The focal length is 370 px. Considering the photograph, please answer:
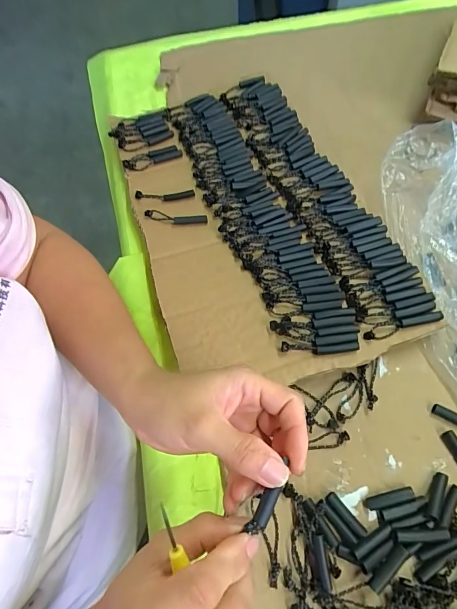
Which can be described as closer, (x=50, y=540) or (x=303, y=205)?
(x=50, y=540)

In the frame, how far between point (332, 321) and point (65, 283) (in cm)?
23.3

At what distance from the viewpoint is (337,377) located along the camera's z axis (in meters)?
0.35

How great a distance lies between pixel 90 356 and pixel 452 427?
303 millimetres

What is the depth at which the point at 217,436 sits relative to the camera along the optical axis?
20.4 cm

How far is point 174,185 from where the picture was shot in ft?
1.48

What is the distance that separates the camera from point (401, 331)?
0.34m

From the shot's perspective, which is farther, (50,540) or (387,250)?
(387,250)

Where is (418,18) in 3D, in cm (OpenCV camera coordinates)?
(30.5, -46.0, 60.1)

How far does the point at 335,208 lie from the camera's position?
413mm

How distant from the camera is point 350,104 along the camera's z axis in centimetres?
56.3

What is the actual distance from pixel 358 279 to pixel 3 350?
0.31 meters

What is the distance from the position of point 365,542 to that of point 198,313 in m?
0.23

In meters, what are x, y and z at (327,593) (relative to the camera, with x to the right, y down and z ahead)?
(0.073, 0.212, 0.275)

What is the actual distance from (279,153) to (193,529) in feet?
1.35

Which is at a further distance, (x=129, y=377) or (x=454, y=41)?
(x=454, y=41)

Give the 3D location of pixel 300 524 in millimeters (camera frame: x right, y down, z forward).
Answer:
(57, 174, 297)

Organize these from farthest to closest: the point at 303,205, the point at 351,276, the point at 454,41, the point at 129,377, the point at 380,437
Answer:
the point at 454,41 → the point at 303,205 → the point at 351,276 → the point at 380,437 → the point at 129,377

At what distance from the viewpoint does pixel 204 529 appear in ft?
0.67

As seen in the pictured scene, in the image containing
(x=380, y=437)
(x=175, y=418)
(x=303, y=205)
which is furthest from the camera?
(x=303, y=205)

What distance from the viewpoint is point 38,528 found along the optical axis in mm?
232

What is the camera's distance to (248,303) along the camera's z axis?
1.222 ft

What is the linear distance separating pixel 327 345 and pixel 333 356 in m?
0.01
